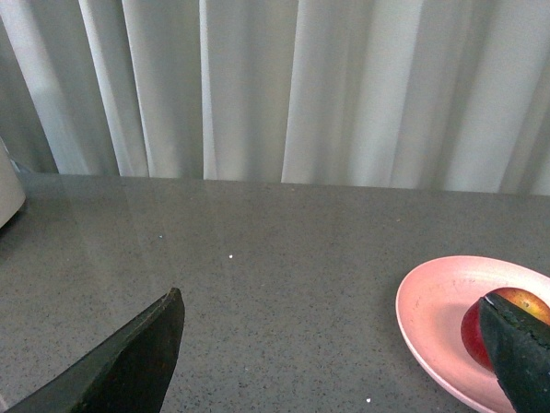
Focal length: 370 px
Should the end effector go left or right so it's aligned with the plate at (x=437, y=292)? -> Pretty sure it's right.
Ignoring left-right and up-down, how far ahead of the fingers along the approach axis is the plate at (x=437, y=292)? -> Approx. 10.8 inches.
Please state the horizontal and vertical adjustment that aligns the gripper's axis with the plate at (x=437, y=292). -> Move the gripper 6.7 inches to the right and 9.0 inches down.
